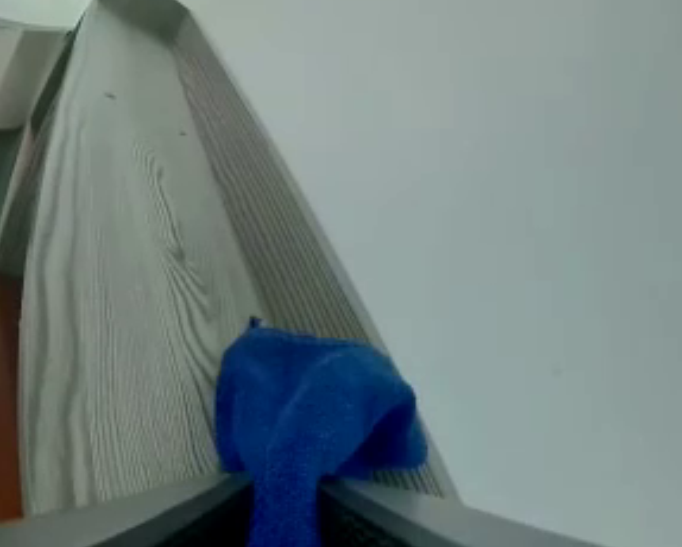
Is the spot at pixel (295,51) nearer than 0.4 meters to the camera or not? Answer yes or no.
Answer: Yes
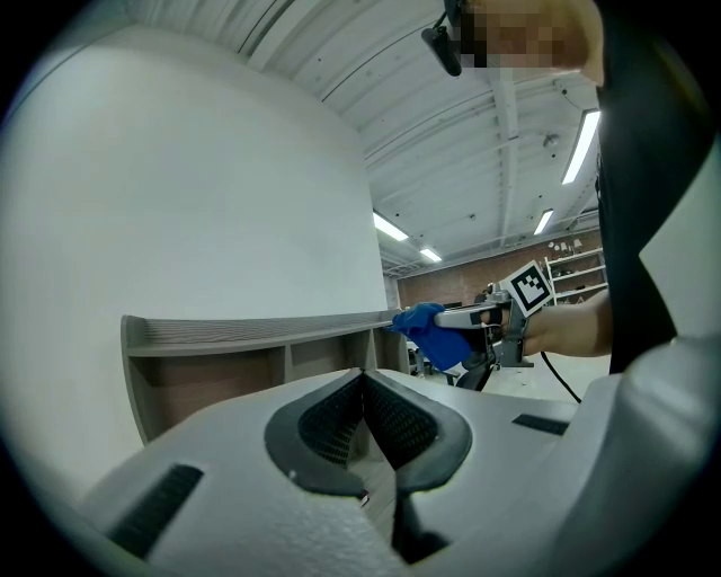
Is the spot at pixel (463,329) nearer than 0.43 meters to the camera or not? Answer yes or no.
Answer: Yes
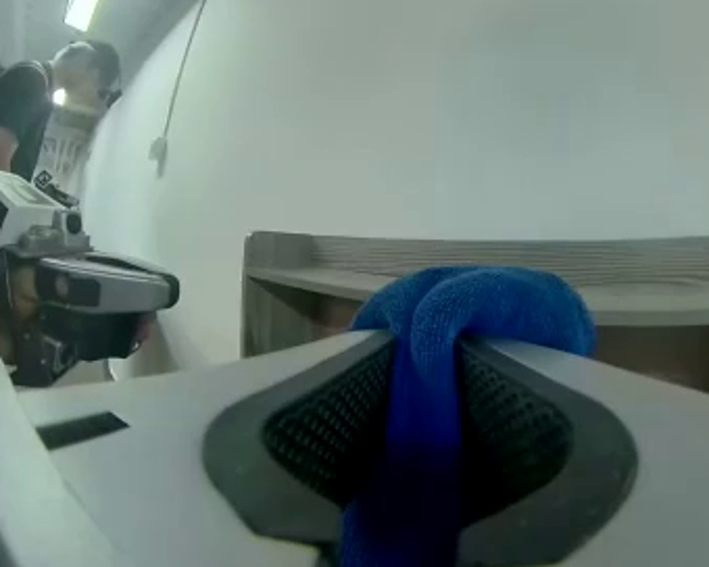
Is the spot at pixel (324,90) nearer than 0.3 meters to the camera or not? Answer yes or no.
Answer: No
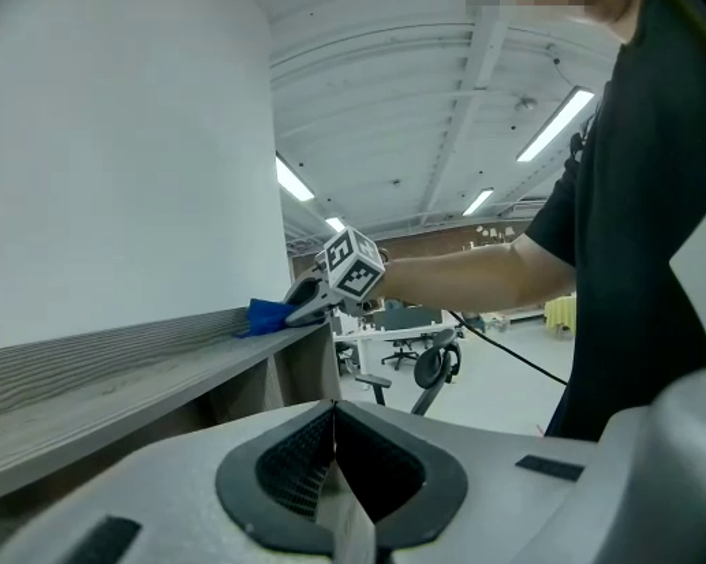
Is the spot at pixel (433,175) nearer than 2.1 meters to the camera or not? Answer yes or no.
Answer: No
